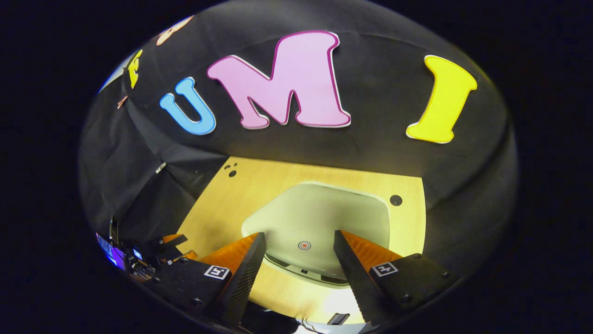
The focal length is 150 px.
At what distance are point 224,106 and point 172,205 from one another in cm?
87.8

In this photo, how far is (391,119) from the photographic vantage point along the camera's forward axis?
0.949 feet

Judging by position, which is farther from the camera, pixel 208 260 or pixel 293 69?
pixel 293 69

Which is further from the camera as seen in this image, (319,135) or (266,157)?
(266,157)

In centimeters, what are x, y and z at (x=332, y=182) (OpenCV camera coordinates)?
(14.9, 4.6, 62.5)

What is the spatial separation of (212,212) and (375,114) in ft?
2.61

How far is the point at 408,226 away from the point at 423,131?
0.37 metres

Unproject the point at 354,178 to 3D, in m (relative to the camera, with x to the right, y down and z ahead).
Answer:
(0.243, 0.031, 0.608)

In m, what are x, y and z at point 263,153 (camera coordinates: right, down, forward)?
(-0.161, -0.102, 0.714)

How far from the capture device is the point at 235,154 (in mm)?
816

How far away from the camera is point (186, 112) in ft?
1.49

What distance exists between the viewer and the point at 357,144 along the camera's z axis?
42.7 centimetres

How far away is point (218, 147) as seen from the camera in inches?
28.88

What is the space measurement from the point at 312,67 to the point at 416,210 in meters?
0.62

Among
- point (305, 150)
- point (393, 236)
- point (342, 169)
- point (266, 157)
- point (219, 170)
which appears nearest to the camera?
point (393, 236)

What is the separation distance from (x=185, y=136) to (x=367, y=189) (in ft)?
3.17

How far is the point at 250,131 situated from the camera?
51.3cm

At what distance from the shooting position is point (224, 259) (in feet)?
0.27

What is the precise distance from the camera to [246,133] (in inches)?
21.08

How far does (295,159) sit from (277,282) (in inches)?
22.60

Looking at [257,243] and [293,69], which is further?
[293,69]

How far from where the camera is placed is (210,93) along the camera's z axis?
35.4cm

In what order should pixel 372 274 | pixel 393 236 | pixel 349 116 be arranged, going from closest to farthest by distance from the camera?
pixel 372 274, pixel 349 116, pixel 393 236
